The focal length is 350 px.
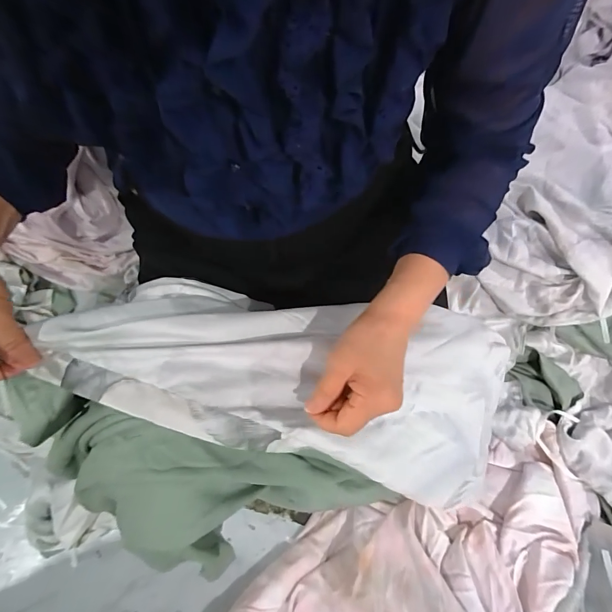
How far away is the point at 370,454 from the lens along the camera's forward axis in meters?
0.37

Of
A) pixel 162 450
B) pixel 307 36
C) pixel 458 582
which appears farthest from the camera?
pixel 458 582

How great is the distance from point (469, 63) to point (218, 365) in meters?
0.30

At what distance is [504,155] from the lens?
0.32 m

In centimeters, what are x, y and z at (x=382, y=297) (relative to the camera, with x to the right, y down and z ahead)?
(6.9, -0.8, 31.5)

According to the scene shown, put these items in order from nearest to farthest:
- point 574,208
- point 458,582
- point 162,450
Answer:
point 162,450 → point 458,582 → point 574,208

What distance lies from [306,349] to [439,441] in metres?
0.20

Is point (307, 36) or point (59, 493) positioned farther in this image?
point (59, 493)

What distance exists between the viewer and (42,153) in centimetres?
34.6

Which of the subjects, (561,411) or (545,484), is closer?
(545,484)

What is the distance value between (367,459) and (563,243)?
61.8 cm

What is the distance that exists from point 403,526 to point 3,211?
2.351 ft

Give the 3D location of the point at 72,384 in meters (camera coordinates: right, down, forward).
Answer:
(-0.210, 0.070, 0.314)

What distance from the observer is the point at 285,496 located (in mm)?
409

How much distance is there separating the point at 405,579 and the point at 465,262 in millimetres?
553

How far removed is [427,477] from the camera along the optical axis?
0.40m

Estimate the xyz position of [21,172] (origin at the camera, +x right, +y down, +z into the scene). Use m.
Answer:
(-0.273, -0.128, 0.335)

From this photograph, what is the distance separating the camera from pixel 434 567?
56.0 cm

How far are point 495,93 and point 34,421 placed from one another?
486 mm

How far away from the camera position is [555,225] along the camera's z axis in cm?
69.7

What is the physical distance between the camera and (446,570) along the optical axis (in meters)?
0.55

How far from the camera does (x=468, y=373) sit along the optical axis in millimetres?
420

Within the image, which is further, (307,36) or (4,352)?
(4,352)
